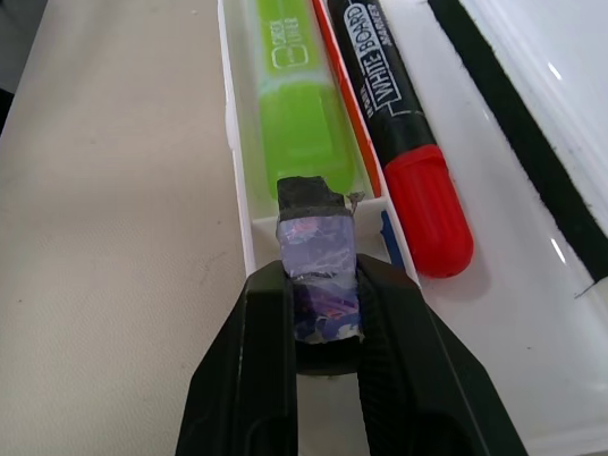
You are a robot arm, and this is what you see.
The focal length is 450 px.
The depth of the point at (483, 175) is 15 cm.
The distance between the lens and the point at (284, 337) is 7 cm.
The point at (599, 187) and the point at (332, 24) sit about 10 cm from each other.
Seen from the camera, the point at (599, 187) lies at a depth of 12 cm.
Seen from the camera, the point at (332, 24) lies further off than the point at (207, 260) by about 3 cm.
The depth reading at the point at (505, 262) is 13 cm.
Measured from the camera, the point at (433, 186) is 12 cm away.
